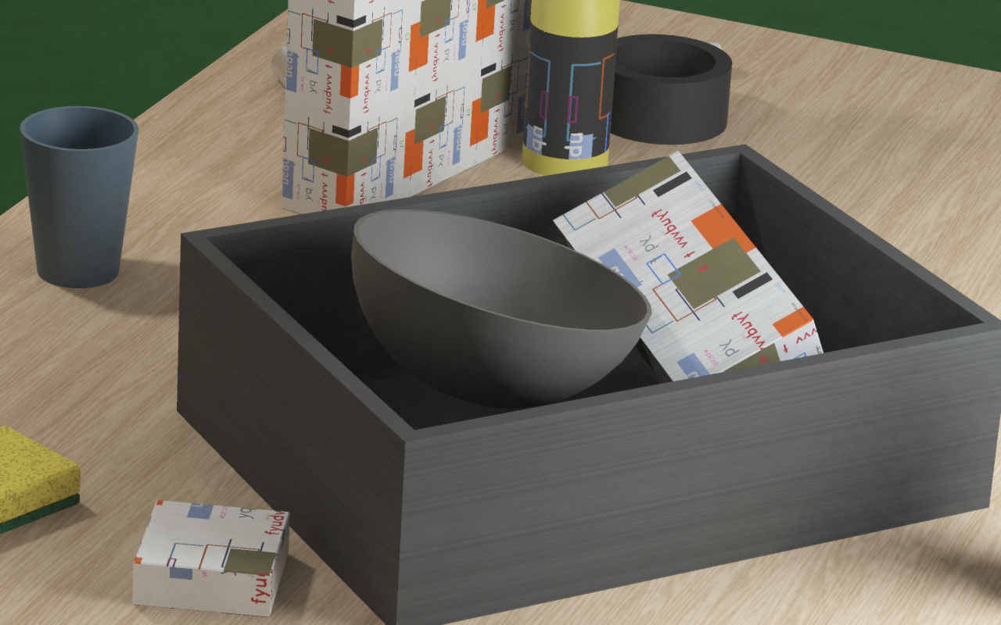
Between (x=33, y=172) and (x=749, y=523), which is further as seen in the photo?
(x=33, y=172)

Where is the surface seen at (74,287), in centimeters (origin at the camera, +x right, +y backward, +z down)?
(-27.9, -253.6, -1.6)

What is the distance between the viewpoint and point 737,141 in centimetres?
283.2

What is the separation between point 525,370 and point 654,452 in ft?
0.29

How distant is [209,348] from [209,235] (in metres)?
0.07

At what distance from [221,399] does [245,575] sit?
196 millimetres

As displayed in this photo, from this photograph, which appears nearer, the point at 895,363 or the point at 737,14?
the point at 895,363

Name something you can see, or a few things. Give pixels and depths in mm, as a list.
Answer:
- bowl (497, 283): 2349 mm

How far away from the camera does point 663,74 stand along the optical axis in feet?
9.48

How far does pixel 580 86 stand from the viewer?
272.1 centimetres

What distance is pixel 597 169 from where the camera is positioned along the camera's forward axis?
245.8cm

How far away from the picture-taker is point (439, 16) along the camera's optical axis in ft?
8.75

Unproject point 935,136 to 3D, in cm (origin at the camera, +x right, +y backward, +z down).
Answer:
(32.2, -286.3, -13.1)

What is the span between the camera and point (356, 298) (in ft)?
7.87

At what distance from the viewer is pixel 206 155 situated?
108.39 inches

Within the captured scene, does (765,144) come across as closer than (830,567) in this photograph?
No

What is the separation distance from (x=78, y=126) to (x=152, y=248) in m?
0.10

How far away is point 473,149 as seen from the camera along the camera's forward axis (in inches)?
108.43
